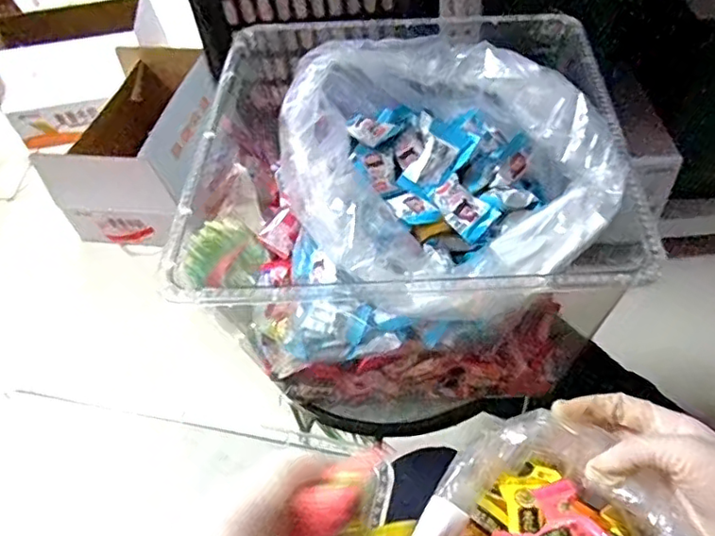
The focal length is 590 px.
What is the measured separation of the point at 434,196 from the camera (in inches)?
16.19

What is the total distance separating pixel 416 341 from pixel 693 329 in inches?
34.04

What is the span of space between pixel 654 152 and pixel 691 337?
39.2 cm

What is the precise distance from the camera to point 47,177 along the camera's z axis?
109.0cm

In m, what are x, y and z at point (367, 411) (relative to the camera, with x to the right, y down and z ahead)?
(0.010, 0.120, 0.495)

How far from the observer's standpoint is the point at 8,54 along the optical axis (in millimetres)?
1328

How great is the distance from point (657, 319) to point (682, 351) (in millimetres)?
76

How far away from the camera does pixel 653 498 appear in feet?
1.096

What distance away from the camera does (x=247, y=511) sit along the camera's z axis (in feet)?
0.682

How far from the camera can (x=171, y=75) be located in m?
1.293

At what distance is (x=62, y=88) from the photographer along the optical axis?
1.343 meters

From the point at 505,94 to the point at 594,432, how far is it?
231 mm

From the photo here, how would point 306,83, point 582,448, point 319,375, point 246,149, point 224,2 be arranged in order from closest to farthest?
point 582,448
point 306,83
point 319,375
point 246,149
point 224,2

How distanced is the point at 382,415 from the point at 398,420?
1.4 centimetres

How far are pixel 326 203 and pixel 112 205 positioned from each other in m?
0.840

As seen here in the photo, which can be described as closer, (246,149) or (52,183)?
(246,149)

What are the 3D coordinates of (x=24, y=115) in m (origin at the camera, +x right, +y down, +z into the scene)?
(-0.712, -0.328, 1.356)

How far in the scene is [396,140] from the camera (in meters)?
0.453

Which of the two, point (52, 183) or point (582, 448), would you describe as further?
point (52, 183)

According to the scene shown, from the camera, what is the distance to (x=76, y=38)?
135.7 cm

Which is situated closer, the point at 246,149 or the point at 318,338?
the point at 318,338

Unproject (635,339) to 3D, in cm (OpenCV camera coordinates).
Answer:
(53.5, 13.8, 109.8)

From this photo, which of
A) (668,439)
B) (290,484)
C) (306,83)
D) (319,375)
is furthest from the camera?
(319,375)
